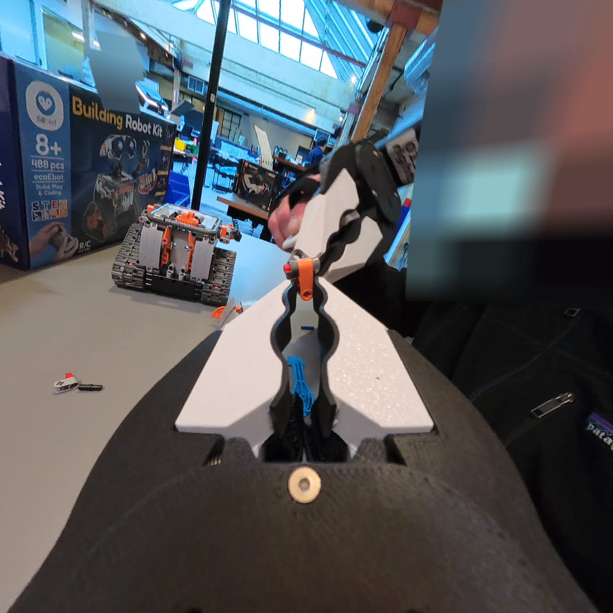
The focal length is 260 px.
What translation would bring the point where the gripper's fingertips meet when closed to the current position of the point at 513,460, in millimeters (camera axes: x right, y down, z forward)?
(166, 139, 54)

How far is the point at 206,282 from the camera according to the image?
0.386 meters

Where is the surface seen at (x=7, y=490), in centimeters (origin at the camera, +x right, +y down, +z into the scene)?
(-18.5, 11.4, 15.9)

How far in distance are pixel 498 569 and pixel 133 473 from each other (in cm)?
6.8

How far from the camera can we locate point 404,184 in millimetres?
240

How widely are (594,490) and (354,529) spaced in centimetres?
23.8

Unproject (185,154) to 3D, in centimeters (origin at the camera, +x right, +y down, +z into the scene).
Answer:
(-152.2, -192.6, 324.8)

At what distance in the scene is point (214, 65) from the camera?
1304 mm

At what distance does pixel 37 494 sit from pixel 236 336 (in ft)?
0.637

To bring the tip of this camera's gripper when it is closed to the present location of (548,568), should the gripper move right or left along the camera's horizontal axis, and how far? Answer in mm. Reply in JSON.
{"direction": "right", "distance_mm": 40}

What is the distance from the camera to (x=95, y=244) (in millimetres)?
425

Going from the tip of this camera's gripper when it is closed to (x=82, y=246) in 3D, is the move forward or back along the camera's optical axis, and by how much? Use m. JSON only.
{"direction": "forward", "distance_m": 0.249}

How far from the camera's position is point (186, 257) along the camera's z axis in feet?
1.223

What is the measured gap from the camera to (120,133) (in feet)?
1.271

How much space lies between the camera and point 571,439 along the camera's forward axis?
189 millimetres

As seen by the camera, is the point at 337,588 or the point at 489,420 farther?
the point at 489,420

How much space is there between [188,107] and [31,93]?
3536mm

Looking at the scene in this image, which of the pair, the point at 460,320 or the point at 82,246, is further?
the point at 82,246

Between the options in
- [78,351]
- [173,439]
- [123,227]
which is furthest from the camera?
[123,227]

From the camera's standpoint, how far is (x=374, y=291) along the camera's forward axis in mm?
421

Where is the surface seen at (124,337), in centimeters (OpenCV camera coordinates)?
(-20.8, 3.6, 29.5)

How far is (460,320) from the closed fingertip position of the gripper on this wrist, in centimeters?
26.8

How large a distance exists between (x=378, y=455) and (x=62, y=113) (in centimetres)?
46.2

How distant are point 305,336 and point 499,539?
0.386 metres

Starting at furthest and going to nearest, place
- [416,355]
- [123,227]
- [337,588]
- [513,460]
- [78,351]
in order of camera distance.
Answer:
[123,227], [78,351], [513,460], [416,355], [337,588]

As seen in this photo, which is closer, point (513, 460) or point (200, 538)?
point (200, 538)

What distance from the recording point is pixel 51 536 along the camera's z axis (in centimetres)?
14.9
